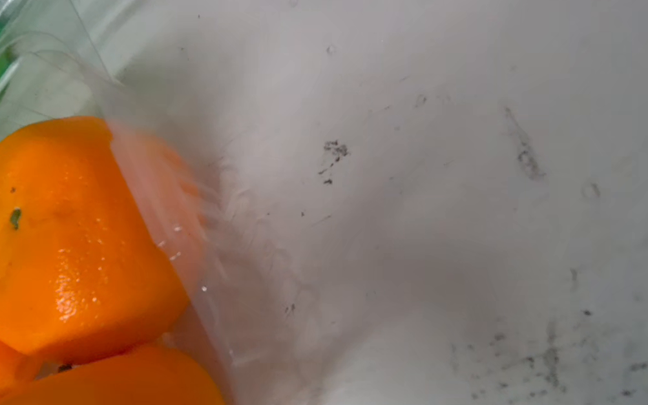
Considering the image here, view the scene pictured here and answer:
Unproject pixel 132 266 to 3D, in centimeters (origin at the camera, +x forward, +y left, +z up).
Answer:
(11.5, 5.3, -1.7)

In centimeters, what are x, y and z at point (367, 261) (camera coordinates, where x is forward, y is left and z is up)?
(13.8, -1.3, -1.8)

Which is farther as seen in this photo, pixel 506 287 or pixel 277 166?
pixel 277 166

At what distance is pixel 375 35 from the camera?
0.146m

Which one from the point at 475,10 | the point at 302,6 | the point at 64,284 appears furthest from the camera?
the point at 302,6

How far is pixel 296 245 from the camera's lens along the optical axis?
5.77 inches

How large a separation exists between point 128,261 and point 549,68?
12.6 centimetres

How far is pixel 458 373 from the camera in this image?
12.5cm

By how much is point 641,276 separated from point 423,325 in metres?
0.055

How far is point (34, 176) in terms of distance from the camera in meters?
0.115

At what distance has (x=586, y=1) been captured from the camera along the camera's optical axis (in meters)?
0.125

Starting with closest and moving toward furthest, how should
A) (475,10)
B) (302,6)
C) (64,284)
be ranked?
(64,284)
(475,10)
(302,6)

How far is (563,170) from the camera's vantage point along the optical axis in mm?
122

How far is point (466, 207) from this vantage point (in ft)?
0.424

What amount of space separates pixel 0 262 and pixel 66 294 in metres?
0.024

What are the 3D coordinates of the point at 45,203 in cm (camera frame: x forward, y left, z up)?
(11.3, 7.6, 0.0)

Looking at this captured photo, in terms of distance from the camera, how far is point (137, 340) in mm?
124

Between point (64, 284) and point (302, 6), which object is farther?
point (302, 6)

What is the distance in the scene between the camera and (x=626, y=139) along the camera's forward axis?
118 millimetres

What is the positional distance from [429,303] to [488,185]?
3.6cm

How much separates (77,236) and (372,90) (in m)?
0.097

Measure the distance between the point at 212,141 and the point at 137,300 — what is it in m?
0.067

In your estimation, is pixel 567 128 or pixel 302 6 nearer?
pixel 567 128
